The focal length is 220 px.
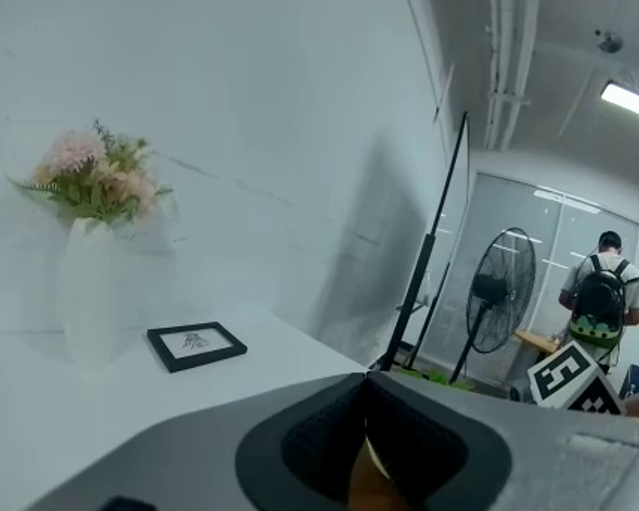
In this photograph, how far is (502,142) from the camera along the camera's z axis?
6.174 ft

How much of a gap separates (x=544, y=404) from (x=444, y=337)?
2.71 m

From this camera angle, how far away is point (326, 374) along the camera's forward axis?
1.441 ft

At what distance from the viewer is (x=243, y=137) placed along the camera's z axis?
0.45 m

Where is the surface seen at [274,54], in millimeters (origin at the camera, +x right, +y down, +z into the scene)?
(-120, -443, 410)

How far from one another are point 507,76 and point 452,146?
2.783ft

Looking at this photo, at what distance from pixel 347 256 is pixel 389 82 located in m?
0.76

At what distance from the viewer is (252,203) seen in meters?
0.52

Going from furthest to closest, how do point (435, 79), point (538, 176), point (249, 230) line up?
point (538, 176)
point (435, 79)
point (249, 230)

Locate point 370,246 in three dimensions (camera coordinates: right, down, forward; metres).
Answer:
(0.246, -0.044, 1.080)

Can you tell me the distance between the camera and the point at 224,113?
1.297 feet

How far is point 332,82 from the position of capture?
0.56m

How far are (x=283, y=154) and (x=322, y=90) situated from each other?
224 mm

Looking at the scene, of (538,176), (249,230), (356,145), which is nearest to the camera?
(249,230)

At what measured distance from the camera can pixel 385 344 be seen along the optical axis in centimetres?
192.1

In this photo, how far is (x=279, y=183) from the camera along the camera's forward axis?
1.833 ft

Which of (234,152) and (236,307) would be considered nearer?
(234,152)

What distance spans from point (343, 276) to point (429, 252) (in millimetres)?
376

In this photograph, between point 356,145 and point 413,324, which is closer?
point 356,145

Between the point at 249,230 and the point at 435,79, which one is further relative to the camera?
the point at 435,79

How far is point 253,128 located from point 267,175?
0.11 m

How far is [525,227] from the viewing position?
186.9cm

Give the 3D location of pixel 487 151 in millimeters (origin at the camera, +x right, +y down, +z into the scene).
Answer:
(1993, -1310, 2102)
